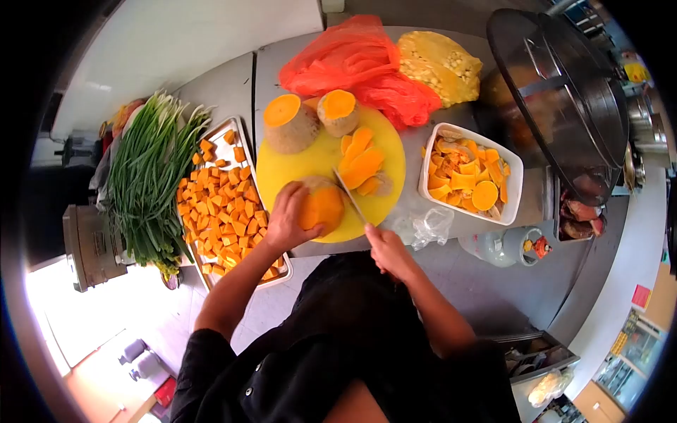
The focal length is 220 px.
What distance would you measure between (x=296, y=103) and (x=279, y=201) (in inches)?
9.37

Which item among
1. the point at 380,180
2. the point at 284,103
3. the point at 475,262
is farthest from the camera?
the point at 475,262

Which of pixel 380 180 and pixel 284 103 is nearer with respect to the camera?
pixel 284 103

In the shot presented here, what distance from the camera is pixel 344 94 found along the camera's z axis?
443 millimetres

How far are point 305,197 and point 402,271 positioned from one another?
0.808ft

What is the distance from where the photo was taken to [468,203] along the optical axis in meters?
0.546

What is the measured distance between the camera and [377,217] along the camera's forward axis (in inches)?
23.23

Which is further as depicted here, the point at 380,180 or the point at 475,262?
the point at 475,262

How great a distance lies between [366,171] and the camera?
55.2 centimetres

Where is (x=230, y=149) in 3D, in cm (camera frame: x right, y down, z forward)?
(-42.7, -26.1, 62.0)

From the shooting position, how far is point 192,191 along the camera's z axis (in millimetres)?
605

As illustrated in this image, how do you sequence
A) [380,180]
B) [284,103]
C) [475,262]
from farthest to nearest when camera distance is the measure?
1. [475,262]
2. [380,180]
3. [284,103]

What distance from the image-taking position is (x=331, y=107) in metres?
0.443

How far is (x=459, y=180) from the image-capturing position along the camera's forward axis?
0.510 meters

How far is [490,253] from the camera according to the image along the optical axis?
1.000 meters

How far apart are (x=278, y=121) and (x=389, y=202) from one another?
35.6 cm

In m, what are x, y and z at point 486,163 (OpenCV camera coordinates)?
(0.372, -0.176, 0.515)

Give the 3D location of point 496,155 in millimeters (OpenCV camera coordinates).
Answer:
(419, -209, 522)

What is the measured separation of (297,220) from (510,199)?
2.022 ft

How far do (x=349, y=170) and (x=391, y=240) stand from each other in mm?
230

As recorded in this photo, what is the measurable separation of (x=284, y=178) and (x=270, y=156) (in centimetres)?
7.8

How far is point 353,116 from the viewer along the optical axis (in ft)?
1.539
